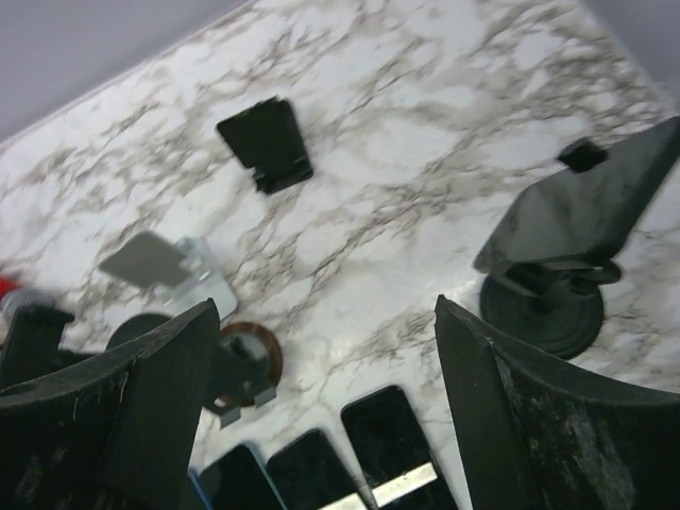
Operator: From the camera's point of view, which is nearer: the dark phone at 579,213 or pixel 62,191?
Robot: the dark phone at 579,213
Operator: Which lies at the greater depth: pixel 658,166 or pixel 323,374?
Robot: pixel 323,374
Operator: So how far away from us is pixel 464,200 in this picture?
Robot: 45.2cm
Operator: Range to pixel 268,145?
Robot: 45.7cm
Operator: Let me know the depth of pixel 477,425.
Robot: 10.5cm
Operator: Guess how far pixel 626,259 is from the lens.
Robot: 40.1cm
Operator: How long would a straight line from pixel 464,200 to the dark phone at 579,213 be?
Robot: 26.8cm
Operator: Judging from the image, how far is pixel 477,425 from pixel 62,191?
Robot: 66.9cm
